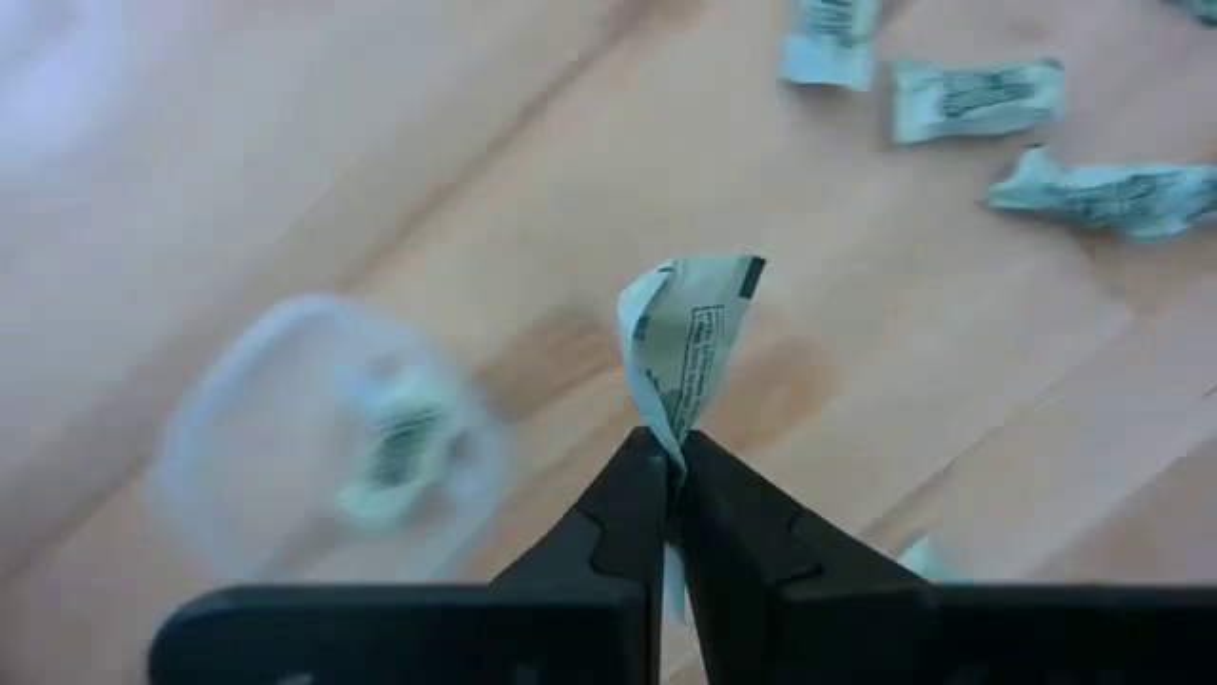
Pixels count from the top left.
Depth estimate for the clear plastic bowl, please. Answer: approximately 23.0 cm
